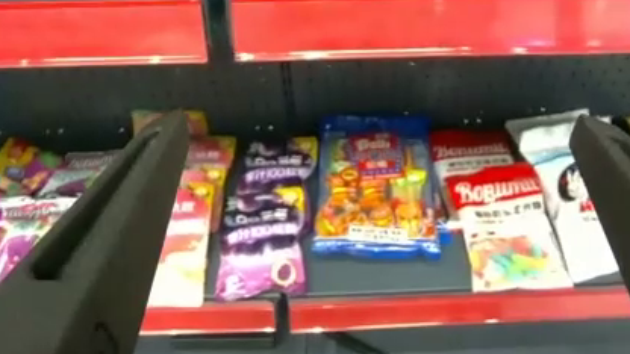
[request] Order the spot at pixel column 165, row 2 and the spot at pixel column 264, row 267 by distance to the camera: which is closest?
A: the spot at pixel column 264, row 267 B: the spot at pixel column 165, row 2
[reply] B: the spot at pixel column 165, row 2
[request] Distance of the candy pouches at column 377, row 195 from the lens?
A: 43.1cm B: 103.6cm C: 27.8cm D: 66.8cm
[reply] D: 66.8cm
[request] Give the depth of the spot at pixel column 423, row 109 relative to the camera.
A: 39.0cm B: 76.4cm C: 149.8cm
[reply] B: 76.4cm
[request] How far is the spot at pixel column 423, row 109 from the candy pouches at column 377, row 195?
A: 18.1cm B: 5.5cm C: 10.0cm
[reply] A: 18.1cm
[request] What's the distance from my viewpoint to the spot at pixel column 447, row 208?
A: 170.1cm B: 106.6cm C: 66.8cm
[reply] C: 66.8cm
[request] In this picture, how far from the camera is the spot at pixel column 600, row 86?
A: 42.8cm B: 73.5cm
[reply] B: 73.5cm
